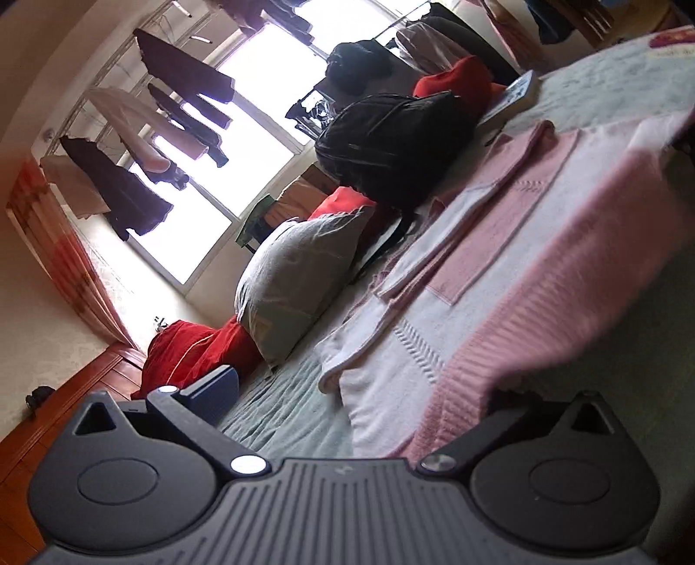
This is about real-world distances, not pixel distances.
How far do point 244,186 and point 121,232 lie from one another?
1.091 meters

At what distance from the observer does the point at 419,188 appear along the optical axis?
0.703 metres

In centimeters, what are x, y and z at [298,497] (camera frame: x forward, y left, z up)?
(5.0, 0.8, -3.7)

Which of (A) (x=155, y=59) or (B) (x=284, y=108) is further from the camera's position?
(B) (x=284, y=108)

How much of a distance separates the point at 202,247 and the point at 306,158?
1155 mm

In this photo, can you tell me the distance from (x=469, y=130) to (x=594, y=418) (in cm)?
83.9

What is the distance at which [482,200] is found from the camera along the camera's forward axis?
15.15 inches

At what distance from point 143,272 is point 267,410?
95.11 inches

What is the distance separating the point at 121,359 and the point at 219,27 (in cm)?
255.3

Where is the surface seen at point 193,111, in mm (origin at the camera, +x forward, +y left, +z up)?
(1760, 1012, 1223)

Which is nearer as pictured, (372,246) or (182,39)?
(372,246)

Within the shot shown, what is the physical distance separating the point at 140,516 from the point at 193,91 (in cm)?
192.1

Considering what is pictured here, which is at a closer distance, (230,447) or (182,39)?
(230,447)

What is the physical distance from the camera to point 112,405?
72mm

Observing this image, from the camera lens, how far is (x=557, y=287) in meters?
0.110

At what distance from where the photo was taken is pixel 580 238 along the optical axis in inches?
4.48

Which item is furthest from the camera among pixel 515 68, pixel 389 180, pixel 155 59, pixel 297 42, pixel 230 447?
pixel 297 42

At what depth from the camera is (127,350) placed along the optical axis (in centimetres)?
143.5

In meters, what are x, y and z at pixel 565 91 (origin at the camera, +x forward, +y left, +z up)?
(0.434, -0.438, 0.397)

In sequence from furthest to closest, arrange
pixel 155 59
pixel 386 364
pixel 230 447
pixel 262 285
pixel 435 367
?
pixel 155 59 → pixel 262 285 → pixel 386 364 → pixel 435 367 → pixel 230 447

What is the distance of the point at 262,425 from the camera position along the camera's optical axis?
1.678 ft

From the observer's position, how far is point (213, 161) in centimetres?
224.0

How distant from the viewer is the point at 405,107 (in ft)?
2.305
